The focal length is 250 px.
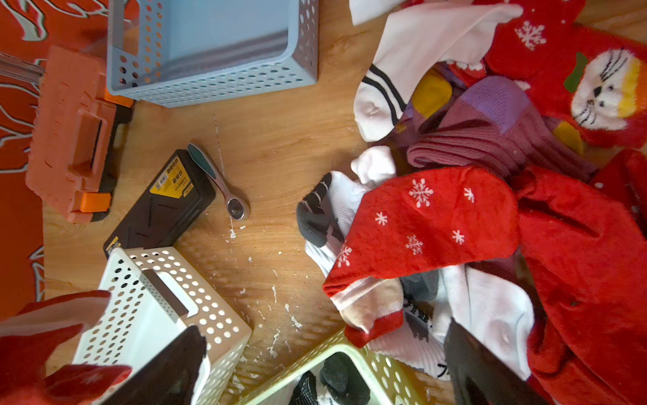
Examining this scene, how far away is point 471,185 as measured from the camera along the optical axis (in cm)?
19.0

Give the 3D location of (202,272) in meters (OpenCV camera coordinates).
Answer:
(-0.188, 0.100, 0.391)

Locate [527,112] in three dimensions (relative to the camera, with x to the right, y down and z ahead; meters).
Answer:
(0.164, -0.068, 0.199)

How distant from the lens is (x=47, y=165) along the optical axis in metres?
0.464

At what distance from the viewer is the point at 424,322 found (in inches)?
10.04

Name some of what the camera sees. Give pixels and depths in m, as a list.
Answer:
- ratchet wrench [222,186]: 0.363 m
- purple sock [497,132]: 0.193 m
- red snowflake sock [431,222]: 0.204 m
- black case [160,206]: 0.392 m

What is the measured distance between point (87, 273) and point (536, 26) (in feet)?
2.534

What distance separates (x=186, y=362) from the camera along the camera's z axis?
3.38 inches

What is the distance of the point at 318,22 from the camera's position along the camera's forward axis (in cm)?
31.3

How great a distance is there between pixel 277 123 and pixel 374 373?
0.283 m

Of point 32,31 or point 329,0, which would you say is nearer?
point 329,0

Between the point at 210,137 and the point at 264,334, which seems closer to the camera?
the point at 264,334

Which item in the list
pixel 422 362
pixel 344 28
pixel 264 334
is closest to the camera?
pixel 422 362

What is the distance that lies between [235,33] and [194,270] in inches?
13.18

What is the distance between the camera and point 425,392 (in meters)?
0.267

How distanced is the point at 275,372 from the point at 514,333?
0.279m

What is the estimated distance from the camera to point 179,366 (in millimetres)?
82

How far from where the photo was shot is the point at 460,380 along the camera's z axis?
0.087 m
